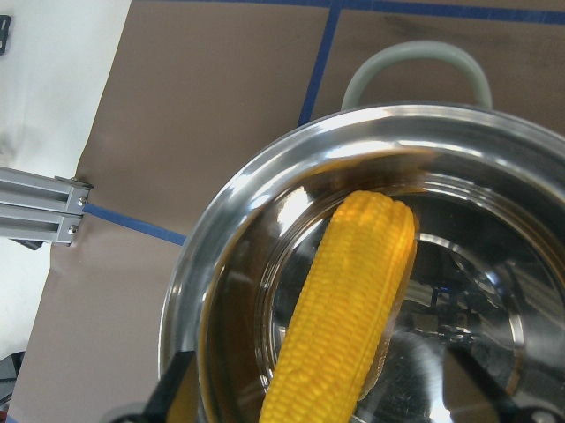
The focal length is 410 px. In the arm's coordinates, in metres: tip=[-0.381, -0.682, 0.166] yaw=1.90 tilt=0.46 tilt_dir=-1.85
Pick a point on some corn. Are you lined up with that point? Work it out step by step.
Corn: pixel (362, 260)
Going straight down, the gripper lands at: (353, 335)
Gap right in the image: about 0.006 m
Gap up in the image: about 0.040 m
Image right, in the arm's axes = (cos(yaw), sin(yaw)) = (cos(1.90), sin(1.90)) = (-0.323, 0.946)
Image up, in the arm's axes = (-sin(yaw), cos(yaw)) = (-0.946, -0.323)
Move = gap right * image right + gap up * image up = 0.006 * (-0.323, 0.946) + 0.040 * (-0.946, -0.323) = (-0.040, -0.007) m
Target = tip + move = (-0.381, -0.682) + (-0.040, -0.007) = (-0.421, -0.689) m
Length of the move = sqrt((-0.040)^2 + (-0.007)^2) = 0.041 m
Lined up (within 0.02 m)? 0.041 >= 0.02, so no
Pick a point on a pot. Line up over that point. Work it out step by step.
Pot: pixel (478, 172)
Going straight down, the gripper lands at: (353, 335)
Gap right in the image: about 0.067 m
Gap up in the image: about 0.083 m
Image right, in the arm's axes = (cos(yaw), sin(yaw)) = (cos(1.90), sin(1.90)) = (-0.323, 0.946)
Image up, in the arm's axes = (-sin(yaw), cos(yaw)) = (-0.946, -0.323)
Move = gap right * image right + gap up * image up = 0.067 * (-0.323, 0.946) + 0.083 * (-0.946, -0.323) = (-0.100, 0.037) m
Target = tip + move = (-0.381, -0.682) + (-0.100, 0.037) = (-0.481, -0.645) m
Length of the move = sqrt((-0.100)^2 + 0.037^2) = 0.107 m
Already lined up (within 0.02 m)? 0.107 >= 0.02, so no
